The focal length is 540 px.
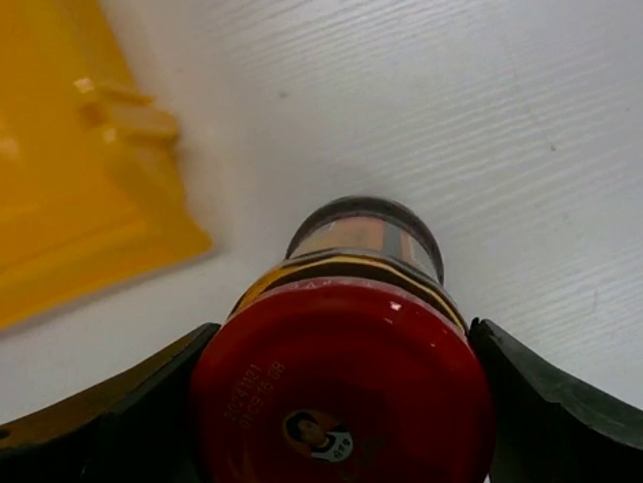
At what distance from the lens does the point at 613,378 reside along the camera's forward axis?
0.835 ft

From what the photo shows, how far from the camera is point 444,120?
0.786 ft

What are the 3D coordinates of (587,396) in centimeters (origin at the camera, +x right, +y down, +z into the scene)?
(4.3, 2.5, 8.3)

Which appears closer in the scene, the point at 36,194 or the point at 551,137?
the point at 551,137

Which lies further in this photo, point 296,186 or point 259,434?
point 296,186

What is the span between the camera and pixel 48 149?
25.3 cm

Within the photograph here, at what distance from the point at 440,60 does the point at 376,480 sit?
0.187m

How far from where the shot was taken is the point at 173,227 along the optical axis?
8.34 inches

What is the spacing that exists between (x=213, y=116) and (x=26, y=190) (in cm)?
9.2

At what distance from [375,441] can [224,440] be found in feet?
0.094

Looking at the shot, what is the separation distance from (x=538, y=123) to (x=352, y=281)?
0.566ft

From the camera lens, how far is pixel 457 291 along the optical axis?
0.253 metres

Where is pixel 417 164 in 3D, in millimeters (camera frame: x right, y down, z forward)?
(44, -35, 244)

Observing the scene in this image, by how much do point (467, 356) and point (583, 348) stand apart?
18.7cm

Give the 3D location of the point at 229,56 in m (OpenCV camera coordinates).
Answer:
(-0.040, -0.081, 0.242)

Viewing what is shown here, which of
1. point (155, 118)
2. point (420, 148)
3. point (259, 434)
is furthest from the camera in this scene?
point (420, 148)

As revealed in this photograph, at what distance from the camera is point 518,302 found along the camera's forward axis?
9.91 inches

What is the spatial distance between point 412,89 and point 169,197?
0.114 metres

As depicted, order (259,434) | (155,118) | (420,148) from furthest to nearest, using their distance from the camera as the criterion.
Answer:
(420,148) → (155,118) → (259,434)

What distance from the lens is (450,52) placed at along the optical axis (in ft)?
0.767

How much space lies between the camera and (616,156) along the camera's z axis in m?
0.235

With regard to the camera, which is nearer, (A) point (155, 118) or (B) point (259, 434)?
(B) point (259, 434)

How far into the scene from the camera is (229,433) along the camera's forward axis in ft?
0.328
